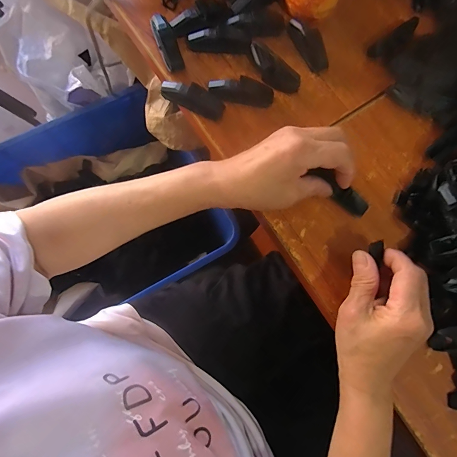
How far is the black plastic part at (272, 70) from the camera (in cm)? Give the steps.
Edge pixels: (250, 47), (299, 88)
Physical size ~ 7.4 cm
Apparent size = sqrt((299 - 250)**2 + (88 - 47)**2) = 64 px
Focal length ~ 320 px
Distance = focal length * physical size / apparent size = 320 * 7.4 / 64 = 37.0 cm
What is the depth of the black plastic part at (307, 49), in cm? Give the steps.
Edge pixels: (293, 18), (325, 70)
Physical size ~ 7.3 cm
Apparent size = sqrt((325 - 293)**2 + (70 - 18)**2) = 61 px
Distance = focal length * physical size / apparent size = 320 * 7.3 / 61 = 38.3 cm
